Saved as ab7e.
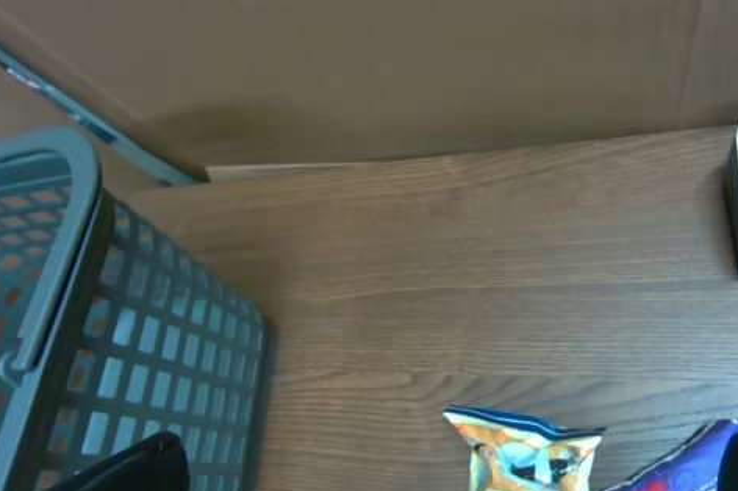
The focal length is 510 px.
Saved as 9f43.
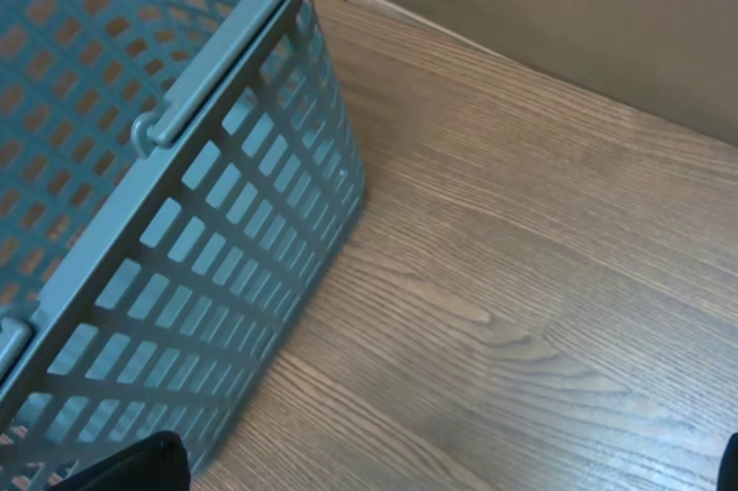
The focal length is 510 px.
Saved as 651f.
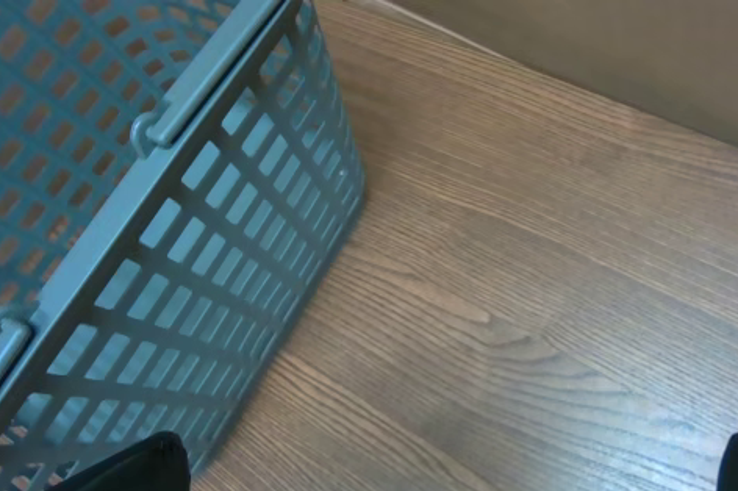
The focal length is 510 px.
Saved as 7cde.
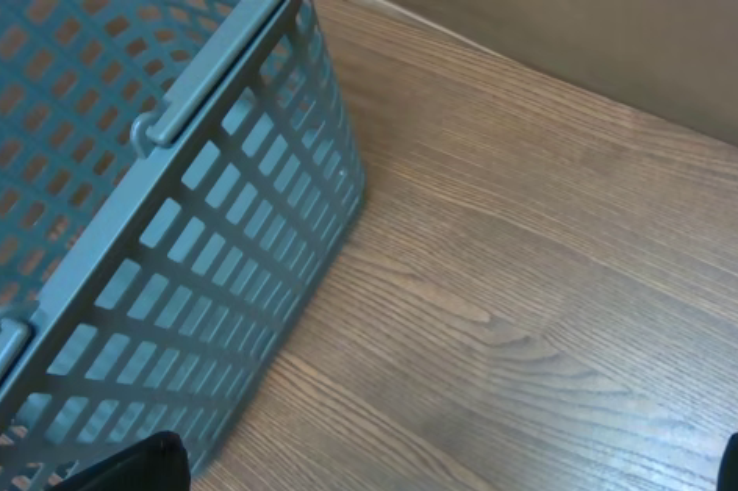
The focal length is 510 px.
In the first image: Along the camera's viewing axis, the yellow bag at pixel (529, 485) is 36.1 centimeters out.
